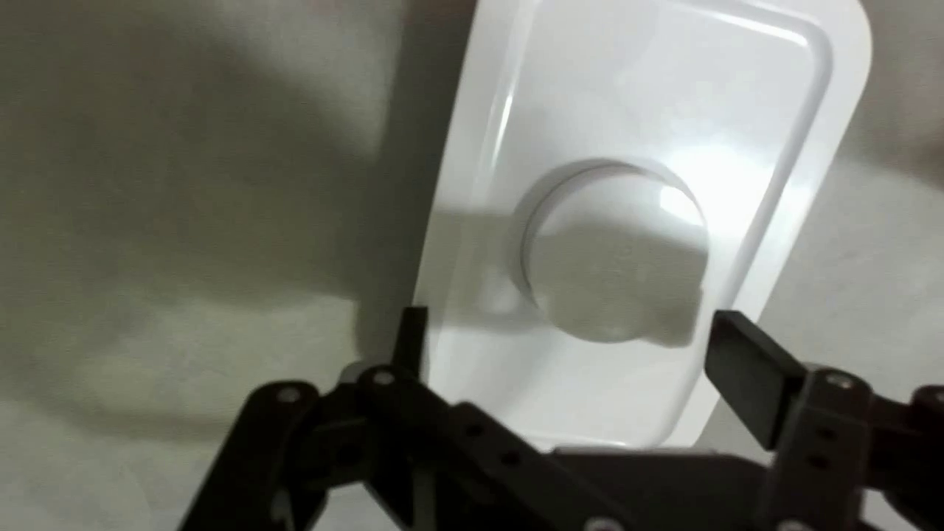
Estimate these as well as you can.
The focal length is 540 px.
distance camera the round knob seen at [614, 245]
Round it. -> Approx. 16 cm.
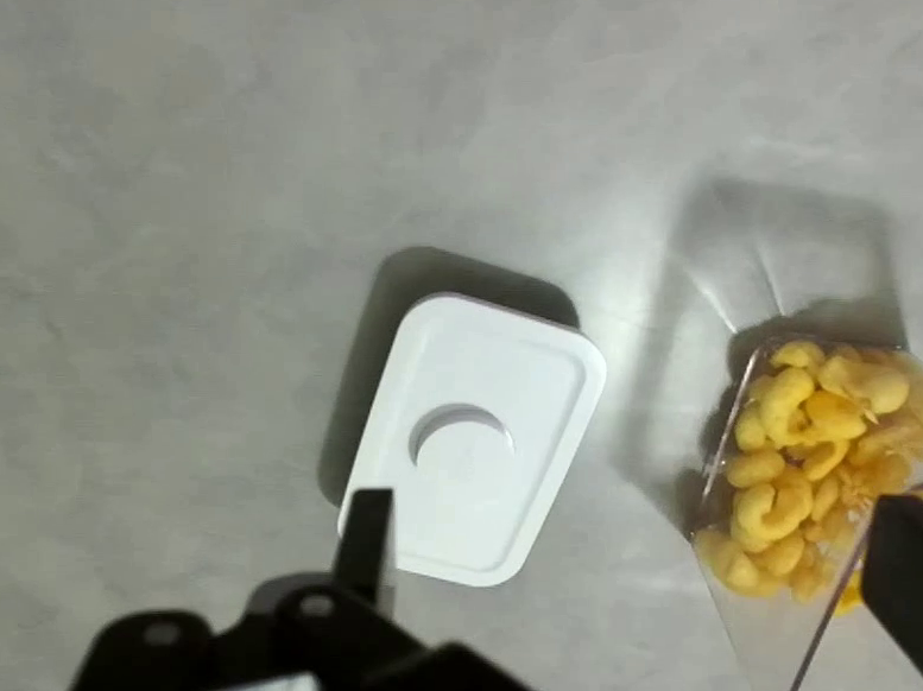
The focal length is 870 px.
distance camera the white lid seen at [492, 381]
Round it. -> Approx. 43 cm.
